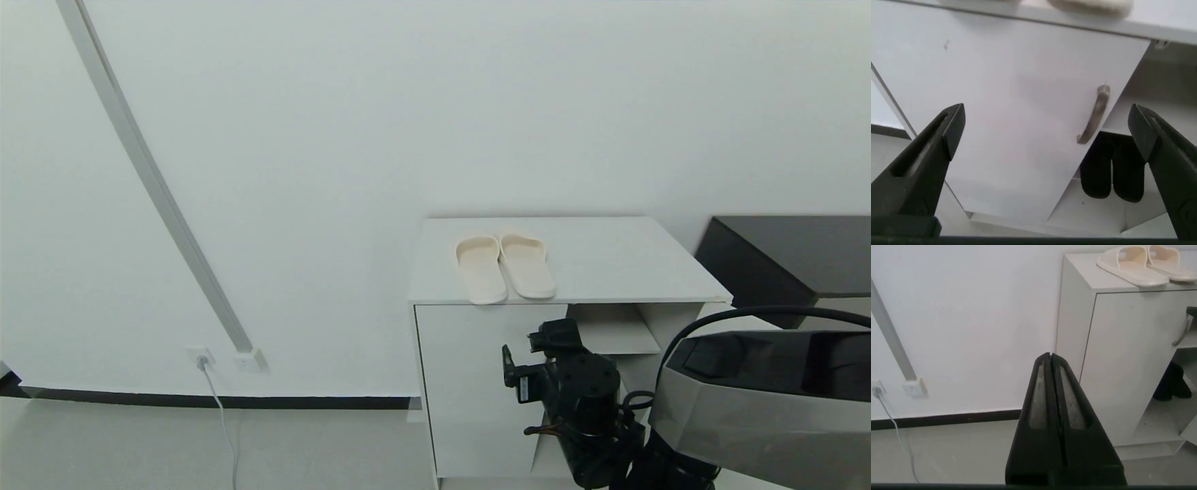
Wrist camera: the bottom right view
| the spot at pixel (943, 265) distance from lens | 26.5 inches |
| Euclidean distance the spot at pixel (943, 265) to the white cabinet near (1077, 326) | 17.6 inches |
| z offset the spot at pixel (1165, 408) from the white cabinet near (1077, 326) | 19.1 inches |
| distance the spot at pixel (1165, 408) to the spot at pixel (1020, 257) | 37.4 inches |
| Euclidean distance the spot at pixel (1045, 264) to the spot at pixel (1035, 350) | 13.1 inches |
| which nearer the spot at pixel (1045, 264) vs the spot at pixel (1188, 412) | the spot at pixel (1045, 264) |
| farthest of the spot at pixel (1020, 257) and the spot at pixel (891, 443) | the spot at pixel (891, 443) |
